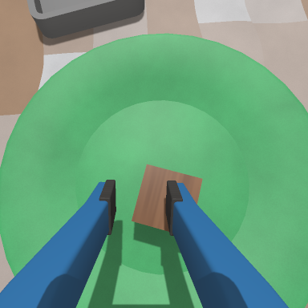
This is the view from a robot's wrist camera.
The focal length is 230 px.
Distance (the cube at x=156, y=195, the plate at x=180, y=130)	69 mm
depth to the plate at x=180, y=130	191 mm
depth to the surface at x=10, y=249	150 mm
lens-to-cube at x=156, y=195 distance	143 mm
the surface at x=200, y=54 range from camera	190 mm
